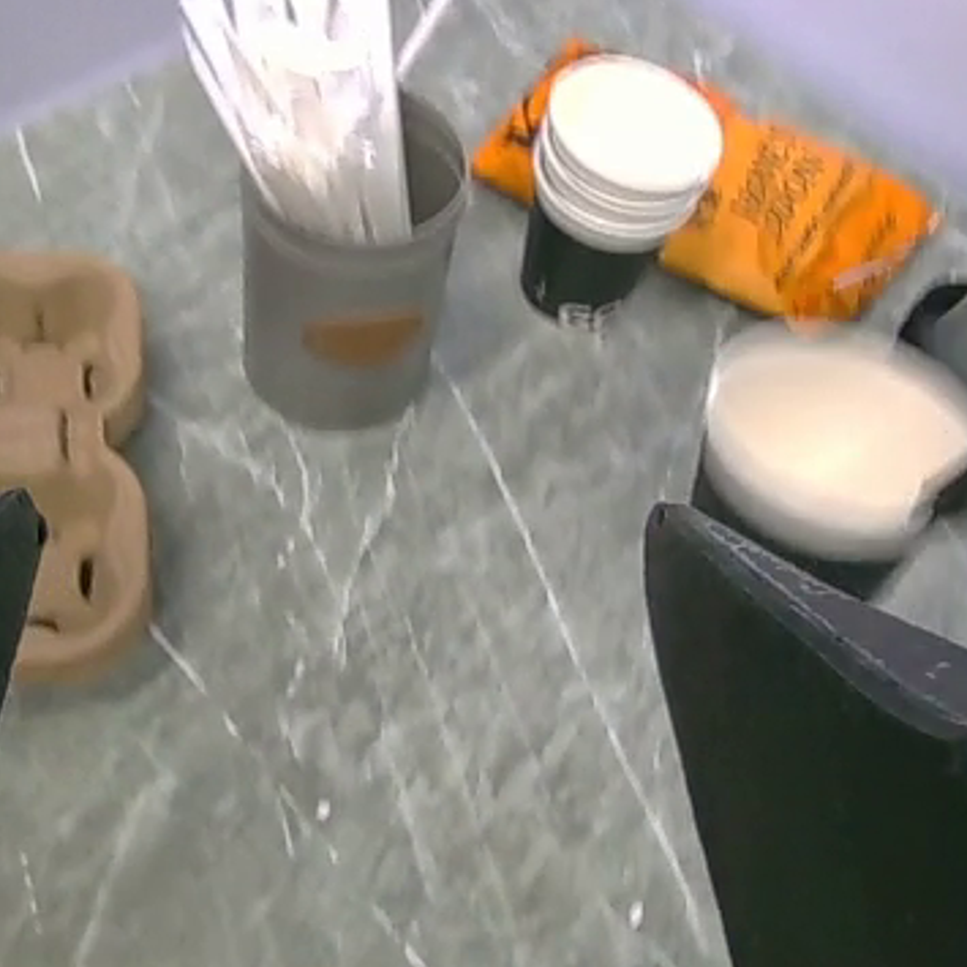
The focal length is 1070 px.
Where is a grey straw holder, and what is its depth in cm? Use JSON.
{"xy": [341, 317], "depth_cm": 49.3}
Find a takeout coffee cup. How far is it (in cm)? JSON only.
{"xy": [837, 429], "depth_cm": 36.2}
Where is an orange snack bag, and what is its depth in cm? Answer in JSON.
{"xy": [802, 230], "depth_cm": 66.5}
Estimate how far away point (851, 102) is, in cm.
80.8
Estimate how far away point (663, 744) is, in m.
0.502
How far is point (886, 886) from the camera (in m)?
0.078
